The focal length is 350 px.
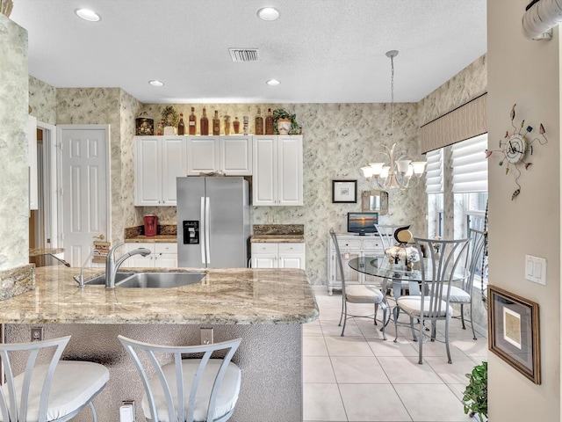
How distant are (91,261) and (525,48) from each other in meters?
4.80

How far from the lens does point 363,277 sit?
4859mm

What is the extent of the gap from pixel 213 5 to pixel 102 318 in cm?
230

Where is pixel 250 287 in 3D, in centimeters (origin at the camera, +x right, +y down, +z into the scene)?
(-17, 42, 192)

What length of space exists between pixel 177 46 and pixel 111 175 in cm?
203

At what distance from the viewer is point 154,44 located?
10.5ft

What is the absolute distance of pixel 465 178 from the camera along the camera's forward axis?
381 cm

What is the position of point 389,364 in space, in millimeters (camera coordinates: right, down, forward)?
(898, 1269, 2881)

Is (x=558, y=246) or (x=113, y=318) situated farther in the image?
(x=113, y=318)

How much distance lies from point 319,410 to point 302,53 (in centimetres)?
304

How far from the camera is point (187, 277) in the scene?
2.31 metres

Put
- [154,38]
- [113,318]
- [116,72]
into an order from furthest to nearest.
[116,72], [154,38], [113,318]

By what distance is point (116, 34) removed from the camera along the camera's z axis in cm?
303

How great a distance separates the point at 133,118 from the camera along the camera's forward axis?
489 cm

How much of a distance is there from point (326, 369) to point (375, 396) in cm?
48

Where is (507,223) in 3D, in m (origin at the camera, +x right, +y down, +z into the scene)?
(0.99, 0.06, 1.52)

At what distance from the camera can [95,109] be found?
446 centimetres

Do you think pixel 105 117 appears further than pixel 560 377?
Yes

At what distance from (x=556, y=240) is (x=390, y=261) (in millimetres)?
2199

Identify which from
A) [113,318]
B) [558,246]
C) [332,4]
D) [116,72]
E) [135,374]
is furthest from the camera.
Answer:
[116,72]

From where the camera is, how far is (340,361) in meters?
2.93

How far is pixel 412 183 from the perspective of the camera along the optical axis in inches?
203
